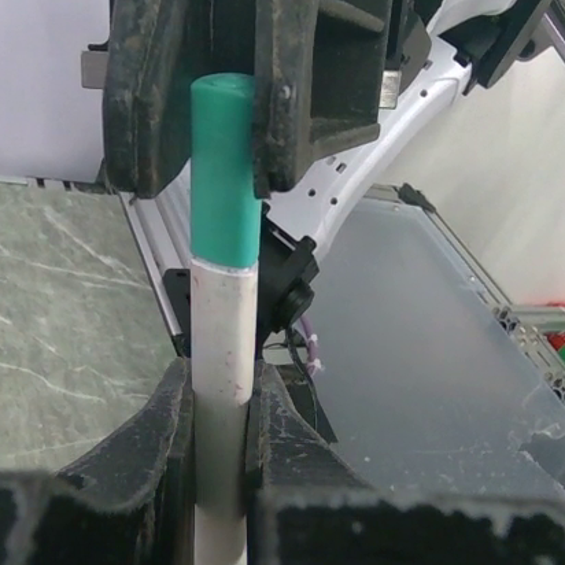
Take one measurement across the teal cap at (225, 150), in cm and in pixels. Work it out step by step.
Real size ≈ 3.1 cm
Edge pixels: (225, 73), (225, 265)
Size in pixels = 265 - 73 = 192 px
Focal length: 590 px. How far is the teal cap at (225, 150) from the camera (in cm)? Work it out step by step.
Depth = focal length × real size / size in pixels = 590 × 3.1 / 192 = 9.5 cm
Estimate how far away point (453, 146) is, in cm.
124.7
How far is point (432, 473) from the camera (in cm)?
56.8
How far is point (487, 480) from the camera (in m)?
0.594
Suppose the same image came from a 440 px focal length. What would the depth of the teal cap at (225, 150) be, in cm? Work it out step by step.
Depth = focal length × real size / size in pixels = 440 × 3.1 / 192 = 7.1 cm
